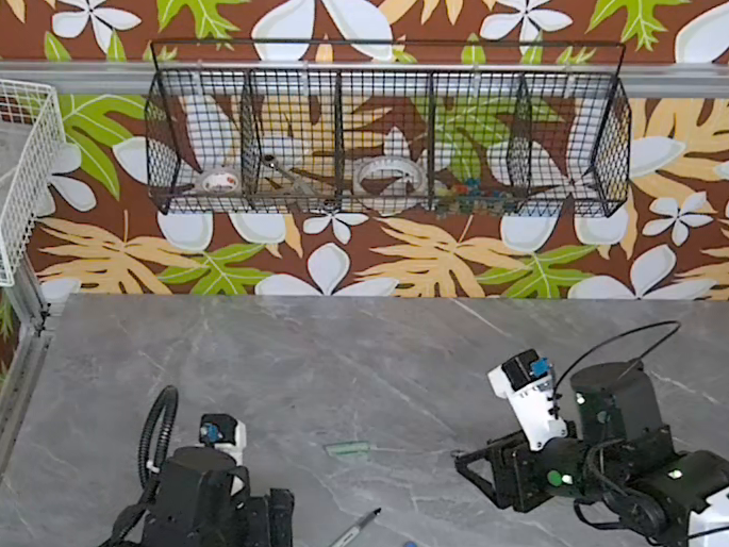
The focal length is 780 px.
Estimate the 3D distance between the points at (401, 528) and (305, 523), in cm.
12.2
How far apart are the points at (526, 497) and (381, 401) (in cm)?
41.1
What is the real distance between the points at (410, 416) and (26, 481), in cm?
52.6
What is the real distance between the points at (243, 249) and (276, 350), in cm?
16.2
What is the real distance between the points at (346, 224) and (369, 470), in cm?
36.9
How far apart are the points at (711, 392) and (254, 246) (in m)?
0.709
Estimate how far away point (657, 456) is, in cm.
66.2
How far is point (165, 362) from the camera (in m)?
1.164
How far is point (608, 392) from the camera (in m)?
0.651
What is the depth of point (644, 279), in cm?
122.3
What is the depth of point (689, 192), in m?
1.105
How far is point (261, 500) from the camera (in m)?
0.773
